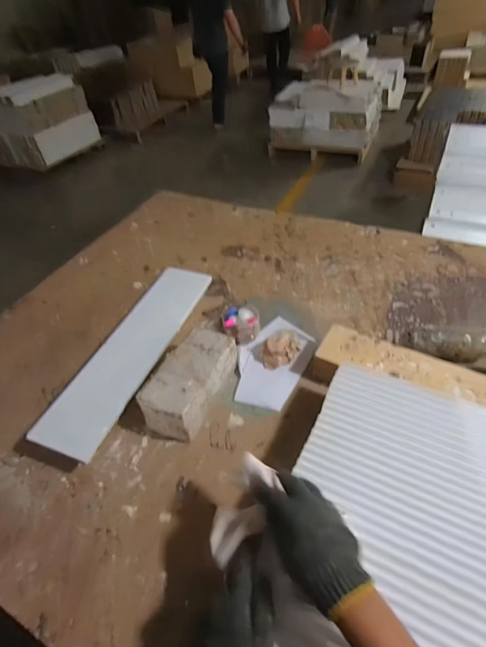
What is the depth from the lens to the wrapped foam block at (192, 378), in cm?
77.2
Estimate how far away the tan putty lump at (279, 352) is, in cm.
84.2
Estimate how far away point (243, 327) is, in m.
0.87
